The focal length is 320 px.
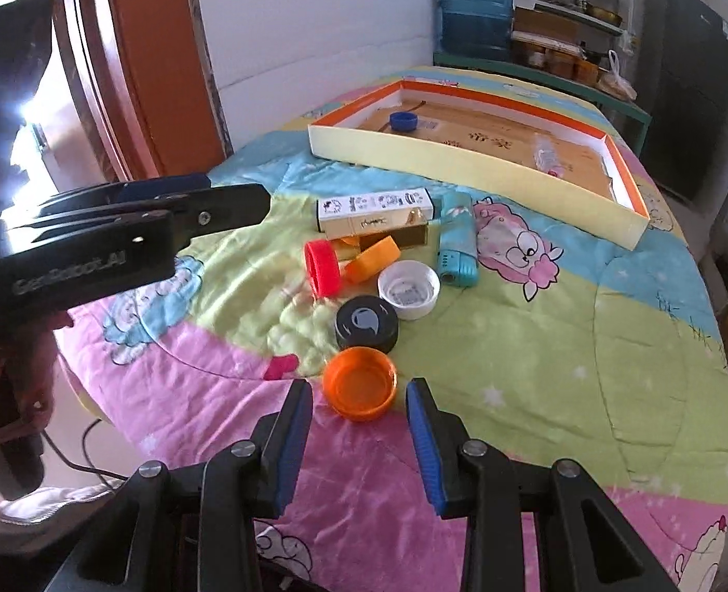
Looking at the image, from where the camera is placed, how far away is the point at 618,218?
177 millimetres

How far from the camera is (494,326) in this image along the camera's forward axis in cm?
15.2

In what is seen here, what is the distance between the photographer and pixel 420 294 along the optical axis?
15.7 cm

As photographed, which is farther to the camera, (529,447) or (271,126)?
(271,126)

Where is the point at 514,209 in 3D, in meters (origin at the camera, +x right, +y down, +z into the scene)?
(0.112, -0.066, 0.214)

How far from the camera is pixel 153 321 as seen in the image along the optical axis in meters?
0.17

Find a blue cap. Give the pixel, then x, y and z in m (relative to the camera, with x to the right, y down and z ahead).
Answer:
[403, 121], at (0.041, -0.182, 0.298)

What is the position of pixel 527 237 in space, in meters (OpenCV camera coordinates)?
(0.107, -0.039, 0.188)

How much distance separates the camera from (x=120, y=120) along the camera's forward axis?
0.21 metres

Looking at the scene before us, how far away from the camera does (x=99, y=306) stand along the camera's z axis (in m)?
0.17

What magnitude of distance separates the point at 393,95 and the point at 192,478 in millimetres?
458

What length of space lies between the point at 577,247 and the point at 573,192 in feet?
0.13

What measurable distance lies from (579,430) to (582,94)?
115.3 cm

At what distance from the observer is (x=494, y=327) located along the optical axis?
5.96 inches

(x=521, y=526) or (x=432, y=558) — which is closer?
(x=521, y=526)

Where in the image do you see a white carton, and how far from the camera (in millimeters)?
(376,205), 207 millimeters

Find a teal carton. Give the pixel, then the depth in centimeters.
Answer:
(456, 244), 17.7 centimeters

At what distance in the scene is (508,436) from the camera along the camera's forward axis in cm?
11.5

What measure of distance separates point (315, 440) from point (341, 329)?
0.05 metres

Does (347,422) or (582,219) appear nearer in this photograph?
(347,422)
